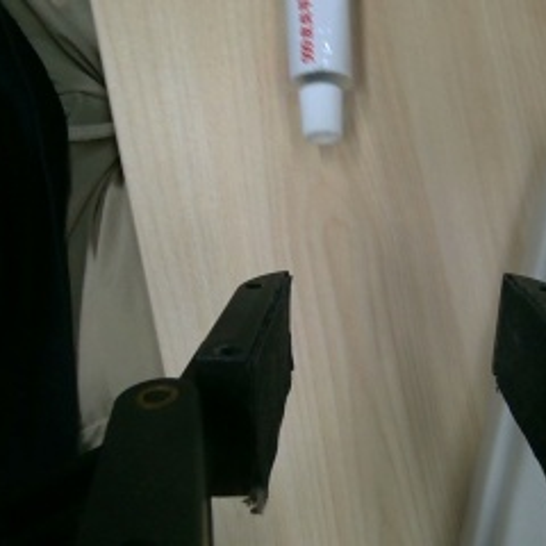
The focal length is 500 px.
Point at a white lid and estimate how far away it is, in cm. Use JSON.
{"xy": [319, 94], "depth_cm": 16.0}
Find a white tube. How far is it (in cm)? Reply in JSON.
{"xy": [319, 55], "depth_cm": 15.8}
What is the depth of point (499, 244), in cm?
17.5
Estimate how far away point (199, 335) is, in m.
0.178
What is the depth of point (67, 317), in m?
0.253
